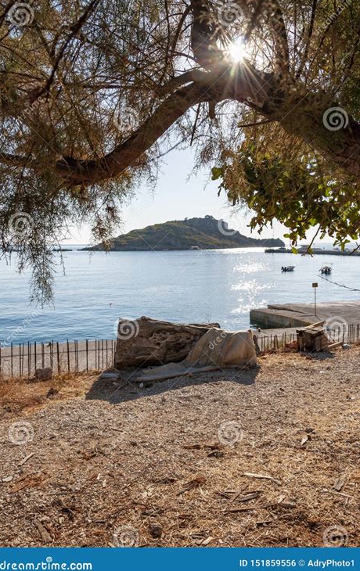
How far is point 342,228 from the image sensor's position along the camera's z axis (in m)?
4.08

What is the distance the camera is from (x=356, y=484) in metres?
3.23

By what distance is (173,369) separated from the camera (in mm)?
8809

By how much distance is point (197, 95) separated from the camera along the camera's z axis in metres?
2.42

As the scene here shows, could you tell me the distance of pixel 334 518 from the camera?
280 cm

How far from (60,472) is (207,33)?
3654 millimetres

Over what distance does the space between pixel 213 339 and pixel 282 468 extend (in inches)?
221

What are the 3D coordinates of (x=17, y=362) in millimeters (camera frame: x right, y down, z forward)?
(-6161, 2924, 16032)

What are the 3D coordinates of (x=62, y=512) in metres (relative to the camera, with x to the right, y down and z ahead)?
(-0.87, 1.68, 3.13)

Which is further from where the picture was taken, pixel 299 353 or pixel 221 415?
pixel 299 353

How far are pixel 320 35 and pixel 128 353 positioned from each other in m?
7.90

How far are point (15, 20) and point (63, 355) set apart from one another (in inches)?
632

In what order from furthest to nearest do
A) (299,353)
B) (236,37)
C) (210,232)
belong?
(210,232) → (299,353) → (236,37)

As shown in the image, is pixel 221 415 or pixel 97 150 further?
pixel 221 415

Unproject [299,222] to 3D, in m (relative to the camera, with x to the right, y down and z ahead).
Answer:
(1.13, -0.60, 4.01)

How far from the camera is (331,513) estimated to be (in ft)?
9.34

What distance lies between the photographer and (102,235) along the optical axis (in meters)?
3.08

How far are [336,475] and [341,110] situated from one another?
2770mm

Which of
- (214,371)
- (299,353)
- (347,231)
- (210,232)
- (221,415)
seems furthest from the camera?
(210,232)

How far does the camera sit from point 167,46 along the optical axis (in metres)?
2.29

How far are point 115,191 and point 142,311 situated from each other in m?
41.8

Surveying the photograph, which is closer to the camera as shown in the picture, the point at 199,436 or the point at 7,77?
the point at 7,77

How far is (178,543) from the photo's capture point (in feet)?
8.75
